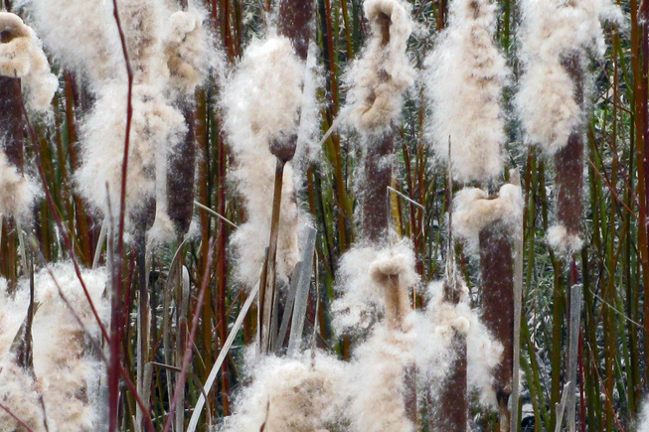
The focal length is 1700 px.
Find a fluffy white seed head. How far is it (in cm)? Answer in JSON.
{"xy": [255, 144], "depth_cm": 97.0}
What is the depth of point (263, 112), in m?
0.937
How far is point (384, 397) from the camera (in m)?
0.934
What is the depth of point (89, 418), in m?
0.988
